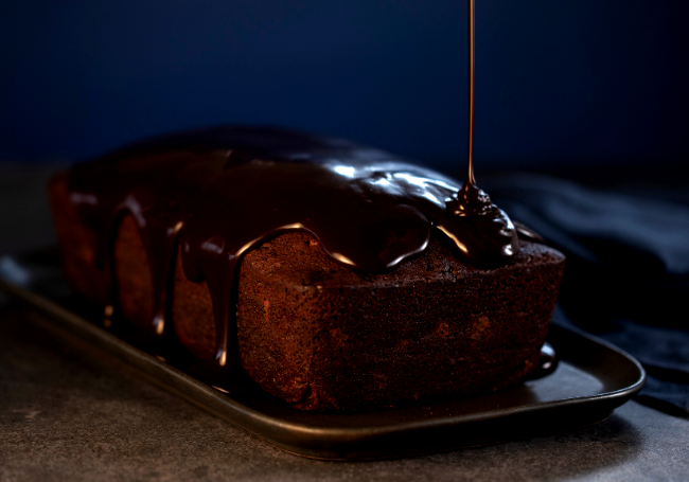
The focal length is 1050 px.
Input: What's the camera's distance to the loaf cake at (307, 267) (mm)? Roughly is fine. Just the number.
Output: 388
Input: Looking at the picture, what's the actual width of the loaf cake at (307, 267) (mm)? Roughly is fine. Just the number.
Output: 103
